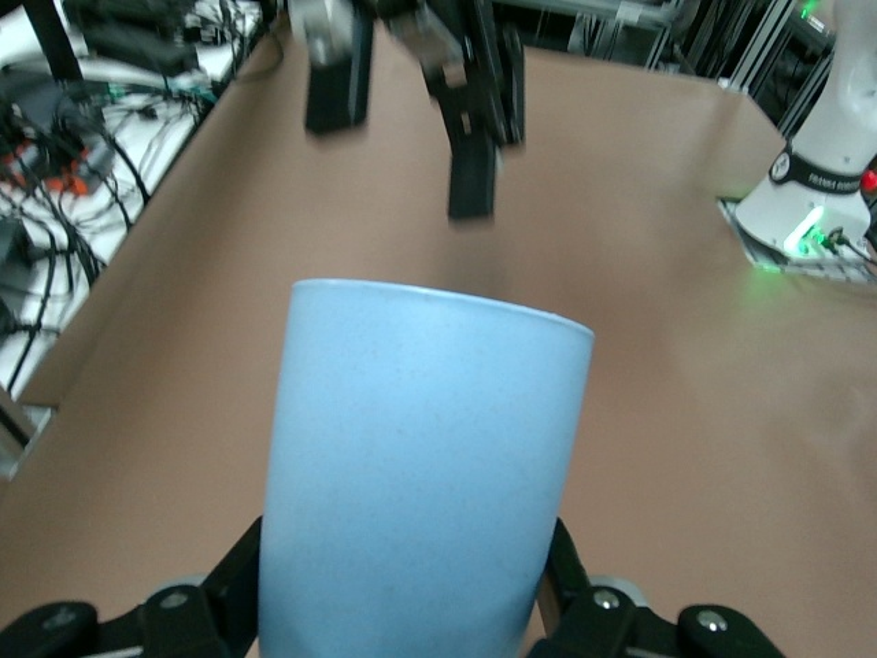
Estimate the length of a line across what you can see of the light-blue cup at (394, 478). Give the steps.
Real size ≈ 9.6 cm
Edges: (270, 462), (559, 500)
Size in pixels = √((559 - 270)² + (500 - 462)²) = 291 px
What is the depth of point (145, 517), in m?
0.463
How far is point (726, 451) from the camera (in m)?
0.601
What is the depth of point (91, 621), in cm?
10.5
